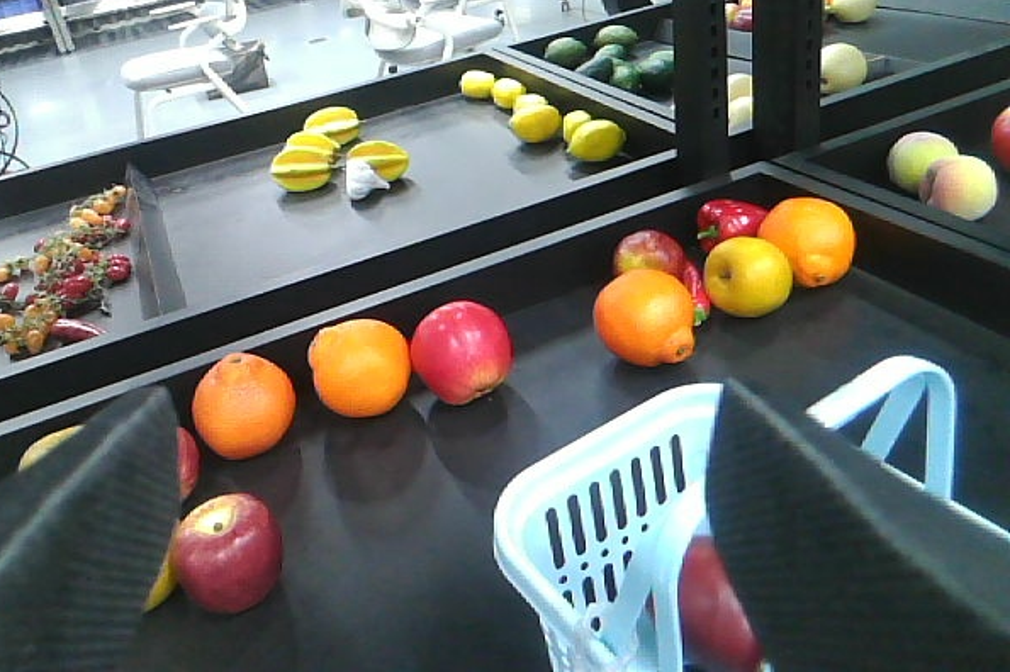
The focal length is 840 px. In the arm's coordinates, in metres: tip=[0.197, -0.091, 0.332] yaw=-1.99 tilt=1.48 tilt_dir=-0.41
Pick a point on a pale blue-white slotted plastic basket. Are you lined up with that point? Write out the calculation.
Pale blue-white slotted plastic basket: pixel (596, 523)
Going straight down, the gripper lands: below the image
Error right in the image ≈ 0.051 m
Error up in the image ≈ 0.289 m
Image right, in the arm's axes = (cos(yaw), sin(yaw)) = (cos(-1.99), sin(-1.99)) = (-0.407, -0.913)
Image up, in the arm's axes = (-sin(yaw), cos(yaw)) = (0.913, -0.407)
Move = error right × image right + error up × image up = 0.051 × (-0.407, -0.913) + 0.289 × (0.913, -0.407) = (0.243, -0.164) m
New position = tip + move = (0.197, -0.091) + (0.243, -0.164) = (0.440, -0.255) m
Distance to move = √(0.243² + (-0.164)²) = 0.293 m
Lined up (within 0.02 m)? 0.293 ≥ 0.02, so no
